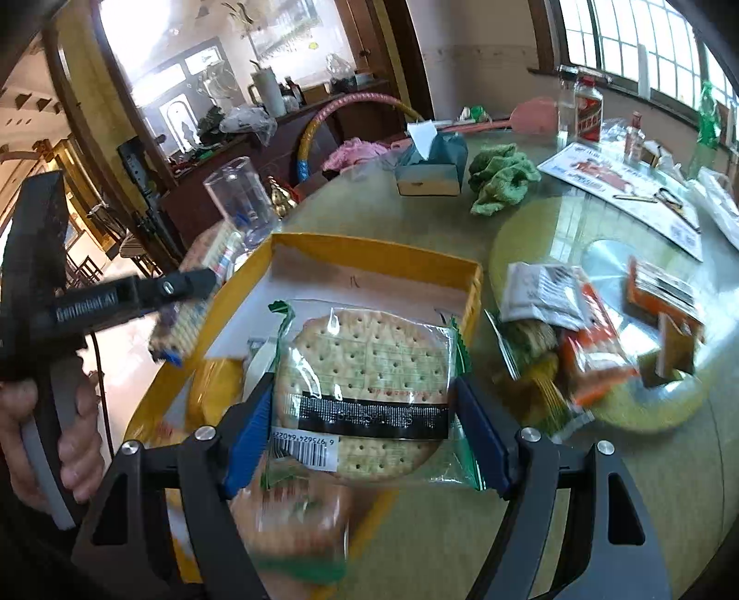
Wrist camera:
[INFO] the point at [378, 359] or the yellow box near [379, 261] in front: point at [378, 359]
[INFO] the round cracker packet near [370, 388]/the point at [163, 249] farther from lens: point at [163, 249]
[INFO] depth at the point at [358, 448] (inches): 4
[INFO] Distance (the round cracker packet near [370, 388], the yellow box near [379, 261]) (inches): 6
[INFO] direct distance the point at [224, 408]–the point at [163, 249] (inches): 46
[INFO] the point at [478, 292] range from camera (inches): 7
